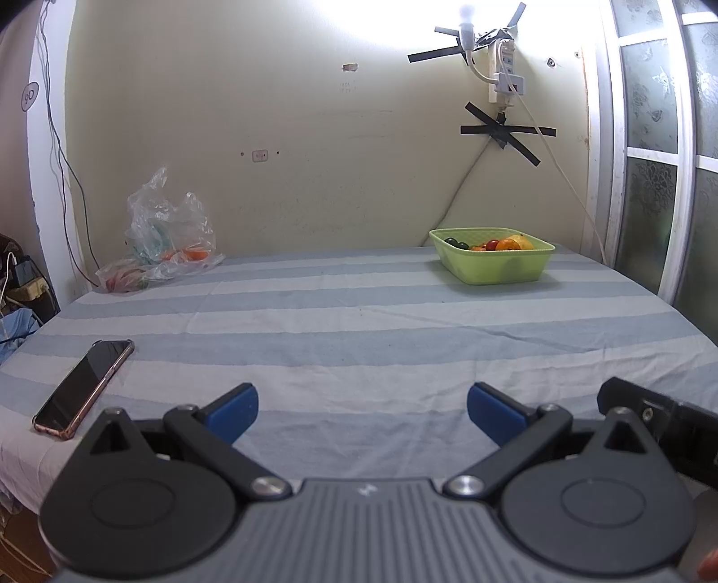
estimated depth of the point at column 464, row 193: 65 centimetres
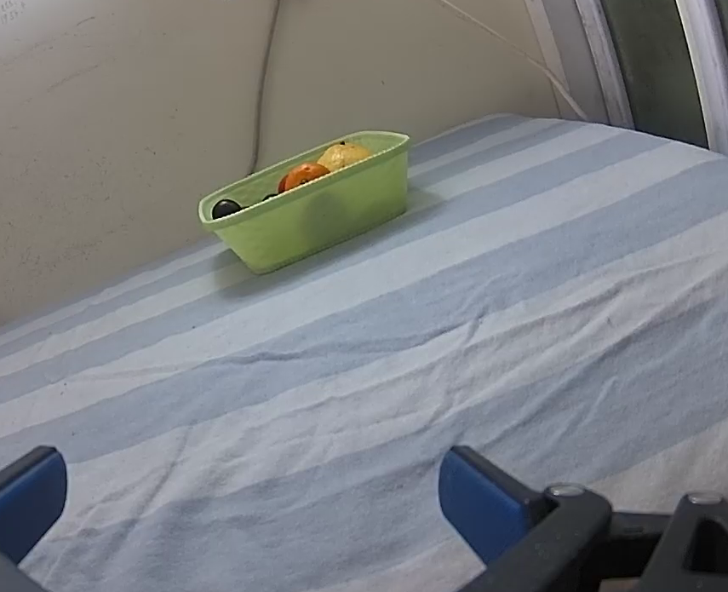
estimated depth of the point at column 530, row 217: 39 centimetres
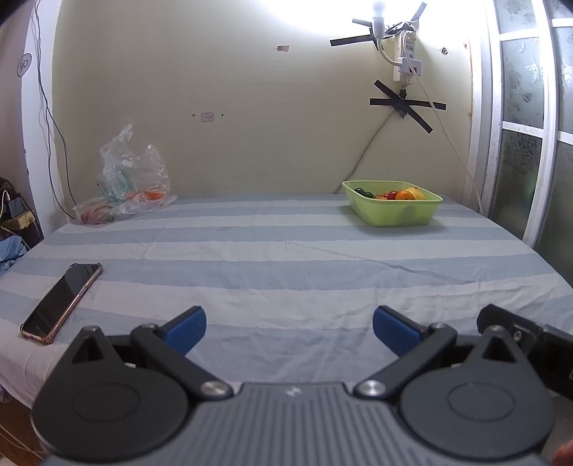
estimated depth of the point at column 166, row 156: 62 centimetres
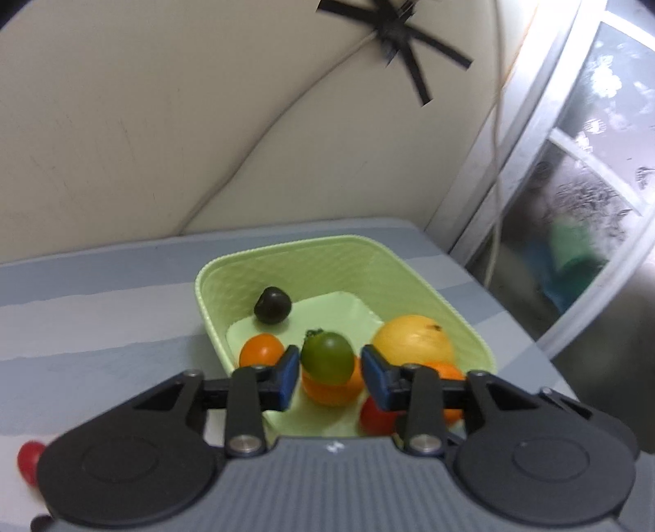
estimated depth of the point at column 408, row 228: 44 centimetres
